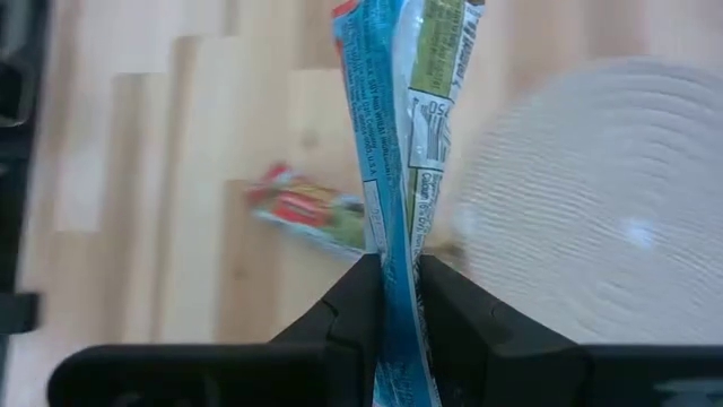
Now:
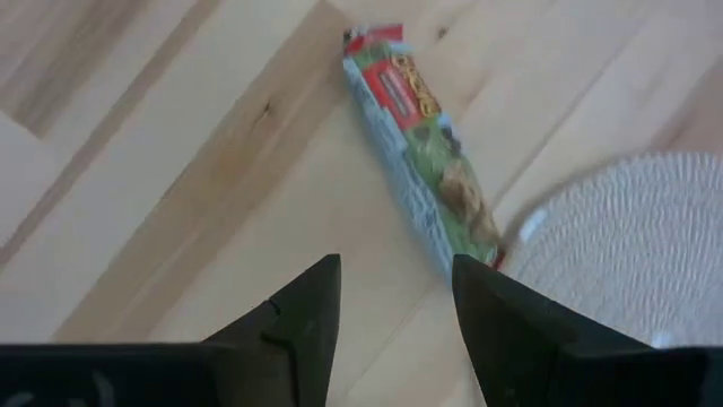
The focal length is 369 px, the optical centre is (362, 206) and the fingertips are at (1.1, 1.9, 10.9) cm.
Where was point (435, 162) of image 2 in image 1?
[353, 228]
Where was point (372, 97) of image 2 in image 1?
[288, 222]
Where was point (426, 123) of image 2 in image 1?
[332, 211]
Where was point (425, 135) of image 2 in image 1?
[337, 219]
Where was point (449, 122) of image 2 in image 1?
[348, 197]
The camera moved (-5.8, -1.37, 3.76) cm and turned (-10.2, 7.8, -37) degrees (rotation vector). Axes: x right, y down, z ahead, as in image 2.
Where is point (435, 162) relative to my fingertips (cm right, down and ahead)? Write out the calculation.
In image 1: (353, 228)
Lens distortion: small
Without the rotation = (353, 228) rotated by (10.2, -7.8, 37) degrees = (314, 140)
Shift in x = 314 - 435 = -121 px
Pixels from centre = 314 - 362 = -48 px
Depth = (focal length * move right - pixels from centre * move ahead) / shift = (369 * (-5.8) - (-48) * 3.76) / (-121) = (-2140.2 - (-180.48)) / (-121) = -1959.72 / (-121) = 16.2 cm
Right of the camera = (x - centre x) * depth / focal length = (435 - 362) * 16.2 / 369 = 3.2 cm
Down from the camera = (y - centre y) * depth / focal length = (162 - 206) * 16.2 / 369 = -1.9 cm
Offset = (right, down, depth) - fingertips = (3.2, -1.9, 16.2) - (1.1, 1.9, 10.9) = (2.1, -3.8, 5.3) cm
Between the fingers? no
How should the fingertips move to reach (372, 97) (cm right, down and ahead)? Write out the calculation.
In image 1: (288, 222)
Lens distortion: small
Without the rotation = (288, 222) rotated by (10.2, -7.8, 37) degrees = (262, 93)
Shift in x = 262 - 372 = -110 px
Pixels from centre = 262 - 362 = -100 px
Depth = (focal length * move right - pixels from centre * move ahead) / shift = (369 * (-5.8) - (-100) * 3.76) / (-110) = (-2140.2 - (-376)) / (-110) = -1764.2 / (-110) = 16.0 cm
Right of the camera = (x - centre x) * depth / focal length = (372 - 362) * 16.0 / 369 = 0.4 cm
Down from the camera = (y - centre y) * depth / focal length = (97 - 206) * 16.0 / 369 = -4.7 cm
Offset = (right, down, depth) - fingertips = (0.4, -4.7, 16.0) - (1.1, 1.9, 10.9) = (-0.7, -6.6, 5.1) cm
Between the fingers? no
